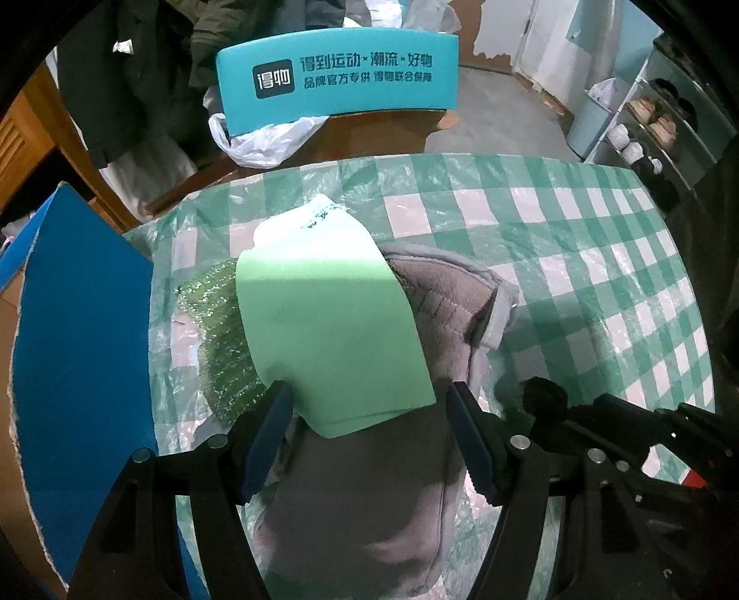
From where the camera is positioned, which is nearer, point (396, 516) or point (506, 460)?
point (506, 460)

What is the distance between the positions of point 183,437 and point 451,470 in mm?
156

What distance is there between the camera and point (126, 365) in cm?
12.9

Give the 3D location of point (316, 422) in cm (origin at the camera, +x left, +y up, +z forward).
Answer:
(2.2, -4.7, 11.2)

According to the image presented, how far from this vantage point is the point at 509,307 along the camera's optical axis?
119mm

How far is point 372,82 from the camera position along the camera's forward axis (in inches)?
11.78

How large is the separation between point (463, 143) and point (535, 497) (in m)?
0.99

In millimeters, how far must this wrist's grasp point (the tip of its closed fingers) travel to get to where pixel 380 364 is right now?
23

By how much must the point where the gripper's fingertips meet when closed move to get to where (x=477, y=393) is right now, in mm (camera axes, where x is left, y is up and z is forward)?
(-56, -7, 0)

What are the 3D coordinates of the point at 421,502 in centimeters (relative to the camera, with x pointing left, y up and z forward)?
(-2.8, -9.9, 12.0)

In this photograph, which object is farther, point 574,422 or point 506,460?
point 574,422

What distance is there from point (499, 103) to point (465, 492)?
1.42 m

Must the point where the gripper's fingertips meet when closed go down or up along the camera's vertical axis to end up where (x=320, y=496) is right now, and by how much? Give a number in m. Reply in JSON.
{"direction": "down", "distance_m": 0.053}

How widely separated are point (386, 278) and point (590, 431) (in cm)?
13.2

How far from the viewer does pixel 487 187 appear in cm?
21.5

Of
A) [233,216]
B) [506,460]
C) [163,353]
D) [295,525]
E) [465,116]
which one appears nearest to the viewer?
[506,460]

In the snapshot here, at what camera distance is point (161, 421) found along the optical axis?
13.9cm

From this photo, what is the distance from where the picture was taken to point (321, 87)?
289mm

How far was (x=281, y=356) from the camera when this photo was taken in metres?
0.11

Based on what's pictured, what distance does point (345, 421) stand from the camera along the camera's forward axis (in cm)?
11.3

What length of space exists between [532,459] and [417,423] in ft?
0.22

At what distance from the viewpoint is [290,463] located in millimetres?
116

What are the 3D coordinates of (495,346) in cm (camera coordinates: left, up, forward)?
(-5.5, -1.6, 11.3)

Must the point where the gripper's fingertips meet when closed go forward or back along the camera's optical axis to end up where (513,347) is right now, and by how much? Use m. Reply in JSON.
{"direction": "forward", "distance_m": 0.055}

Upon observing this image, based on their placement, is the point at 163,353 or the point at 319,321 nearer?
the point at 319,321

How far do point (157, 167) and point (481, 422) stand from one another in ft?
2.51

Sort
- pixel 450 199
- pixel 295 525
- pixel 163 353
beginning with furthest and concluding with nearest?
1. pixel 450 199
2. pixel 163 353
3. pixel 295 525
